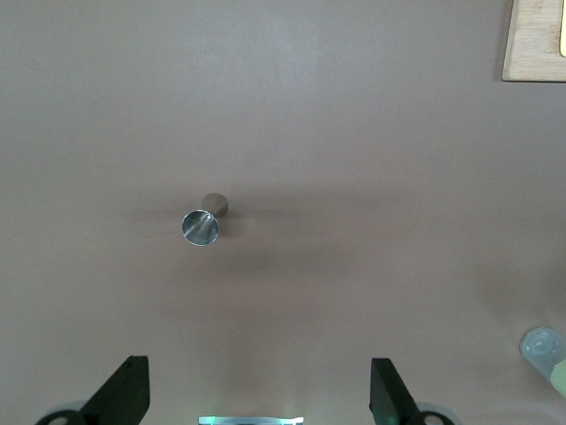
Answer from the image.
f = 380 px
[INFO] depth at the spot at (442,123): 22.1 in
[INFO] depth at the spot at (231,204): 23.1 in
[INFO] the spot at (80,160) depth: 22.2 in
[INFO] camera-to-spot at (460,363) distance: 26.4 in
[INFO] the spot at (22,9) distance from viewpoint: 20.1 in
